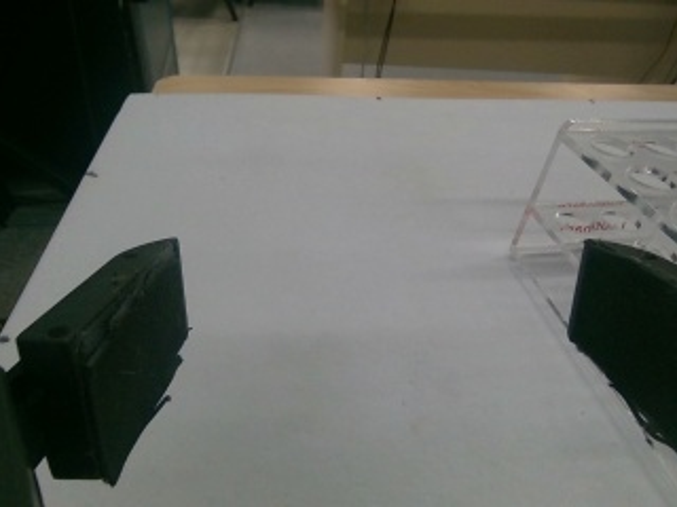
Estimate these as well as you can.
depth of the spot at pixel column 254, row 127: 0.330 meters
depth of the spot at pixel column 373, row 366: 0.180 meters
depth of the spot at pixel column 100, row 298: 0.071 meters
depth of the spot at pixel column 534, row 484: 0.150 meters
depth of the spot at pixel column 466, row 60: 1.509 meters
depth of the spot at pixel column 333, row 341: 0.188 meters
